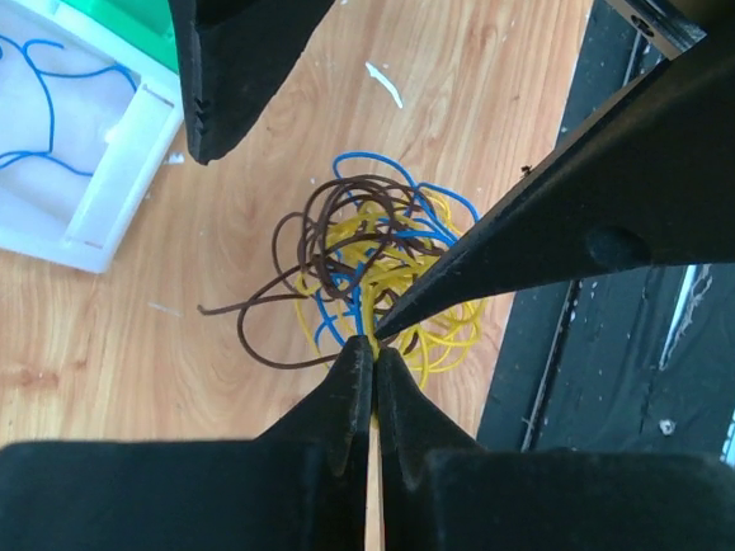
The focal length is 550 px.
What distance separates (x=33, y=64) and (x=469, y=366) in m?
0.322

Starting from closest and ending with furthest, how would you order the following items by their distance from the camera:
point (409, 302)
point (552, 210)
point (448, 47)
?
point (552, 210), point (409, 302), point (448, 47)

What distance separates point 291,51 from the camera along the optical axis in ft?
0.427

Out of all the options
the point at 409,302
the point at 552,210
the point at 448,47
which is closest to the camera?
the point at 552,210

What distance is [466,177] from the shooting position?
1.110ft

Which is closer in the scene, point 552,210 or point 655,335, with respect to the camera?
point 552,210

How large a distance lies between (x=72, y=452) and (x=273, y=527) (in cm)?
1.4

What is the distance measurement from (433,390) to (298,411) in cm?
26.1

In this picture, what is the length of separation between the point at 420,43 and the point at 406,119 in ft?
0.152

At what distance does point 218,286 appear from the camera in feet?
1.133

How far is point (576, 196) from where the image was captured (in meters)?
0.066

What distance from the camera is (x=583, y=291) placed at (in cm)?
34.2

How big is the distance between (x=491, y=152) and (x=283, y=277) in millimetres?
149

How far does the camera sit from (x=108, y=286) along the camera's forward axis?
347 mm

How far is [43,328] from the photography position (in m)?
0.349

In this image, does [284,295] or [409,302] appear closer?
[409,302]

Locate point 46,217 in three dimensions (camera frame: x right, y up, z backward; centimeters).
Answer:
(-19.1, 3.4, -32.9)

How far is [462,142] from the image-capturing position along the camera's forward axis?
33.7cm

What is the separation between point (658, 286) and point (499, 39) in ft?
0.596

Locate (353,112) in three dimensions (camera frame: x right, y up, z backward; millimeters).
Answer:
(-8, 100, -337)

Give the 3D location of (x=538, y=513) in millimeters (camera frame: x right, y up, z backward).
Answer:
(10, -14, -32)

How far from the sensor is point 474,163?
33.8cm
